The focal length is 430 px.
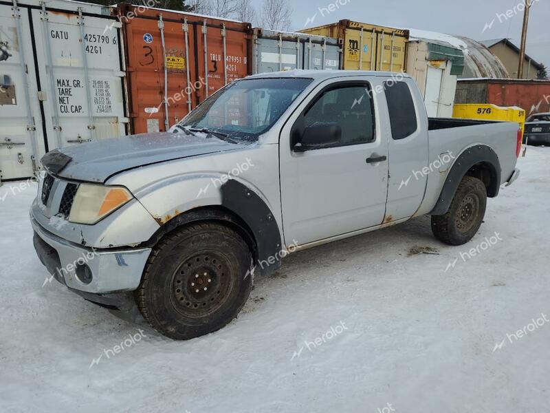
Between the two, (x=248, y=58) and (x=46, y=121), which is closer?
(x=46, y=121)

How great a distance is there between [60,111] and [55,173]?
5257 millimetres

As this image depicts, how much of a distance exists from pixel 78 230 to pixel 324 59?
28.9ft

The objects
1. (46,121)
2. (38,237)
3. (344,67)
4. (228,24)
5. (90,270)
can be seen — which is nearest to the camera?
(90,270)

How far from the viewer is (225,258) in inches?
118

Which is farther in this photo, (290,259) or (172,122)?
(172,122)

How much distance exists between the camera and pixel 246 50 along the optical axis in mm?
9094

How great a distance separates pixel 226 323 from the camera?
3.11 m

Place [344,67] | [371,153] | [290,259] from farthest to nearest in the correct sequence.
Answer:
[344,67], [290,259], [371,153]

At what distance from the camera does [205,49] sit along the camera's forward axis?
8523 mm

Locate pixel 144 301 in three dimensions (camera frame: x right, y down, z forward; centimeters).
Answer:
(-83, 60, 272)

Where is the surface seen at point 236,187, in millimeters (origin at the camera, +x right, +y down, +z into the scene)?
(-266, -132, 2967)

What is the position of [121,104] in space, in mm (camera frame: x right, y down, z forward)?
(-2881, -1901, 7980)

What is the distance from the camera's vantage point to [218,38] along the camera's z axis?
28.5ft

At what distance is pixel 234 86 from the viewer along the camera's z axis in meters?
4.20

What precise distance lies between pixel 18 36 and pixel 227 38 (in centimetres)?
376

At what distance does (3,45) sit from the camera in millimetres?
6824

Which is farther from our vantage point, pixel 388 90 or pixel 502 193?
pixel 502 193

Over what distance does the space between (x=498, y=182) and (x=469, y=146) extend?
0.77 metres

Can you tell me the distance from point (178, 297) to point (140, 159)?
0.95 metres

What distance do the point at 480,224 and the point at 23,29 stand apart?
24.3 feet

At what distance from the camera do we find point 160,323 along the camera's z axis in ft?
9.18

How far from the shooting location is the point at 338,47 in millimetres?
10500
